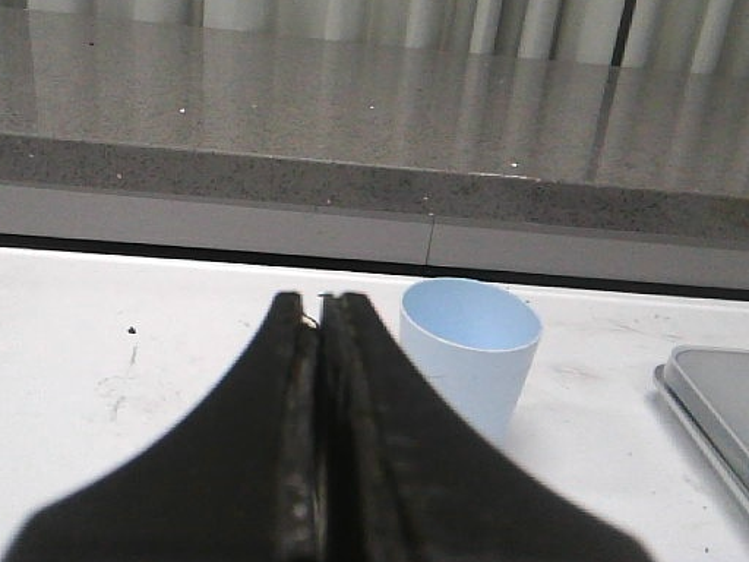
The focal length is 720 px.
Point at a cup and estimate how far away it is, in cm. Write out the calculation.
Position in the image: (471, 353)
Opposite edges: (399, 328), (527, 375)
Span in pixels = √((527 - 399)² + (375 - 328)²) = 136 px
Real span ≈ 6.9 cm
Depth = focal length × real span / span in pixels = 720 × 6.9 / 136 = 36.5 cm
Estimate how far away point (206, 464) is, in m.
0.07
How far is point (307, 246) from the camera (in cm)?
60.2
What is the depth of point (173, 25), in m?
1.14
